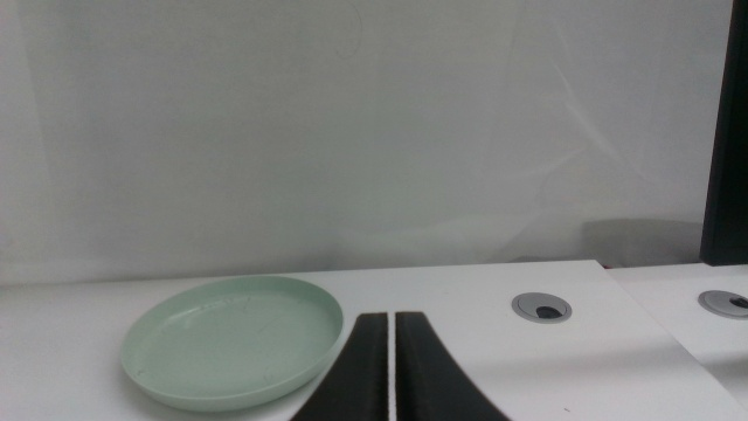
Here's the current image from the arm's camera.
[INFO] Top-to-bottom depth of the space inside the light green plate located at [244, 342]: 0.7 in
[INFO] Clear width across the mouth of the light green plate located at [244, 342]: 7.3 in
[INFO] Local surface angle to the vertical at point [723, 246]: 7 degrees
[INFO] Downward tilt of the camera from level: 19 degrees
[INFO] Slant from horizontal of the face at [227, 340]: 2 degrees
